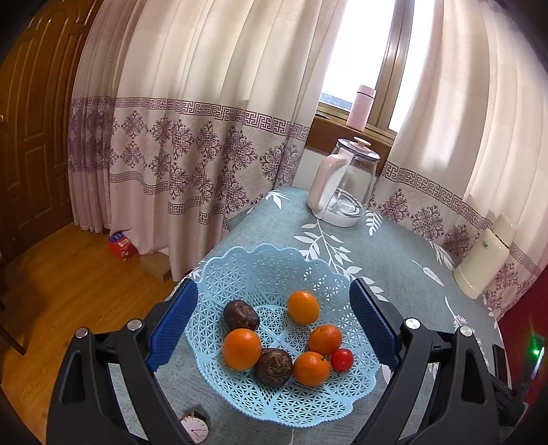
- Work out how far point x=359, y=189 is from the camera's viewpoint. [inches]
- 19.3 in
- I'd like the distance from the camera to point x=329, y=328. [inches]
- 8.2 in
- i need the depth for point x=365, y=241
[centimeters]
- 45.6 cm
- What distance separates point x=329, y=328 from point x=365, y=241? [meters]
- 0.300 m
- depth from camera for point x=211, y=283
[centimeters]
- 20.9 cm
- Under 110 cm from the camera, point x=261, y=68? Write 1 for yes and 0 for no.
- 1
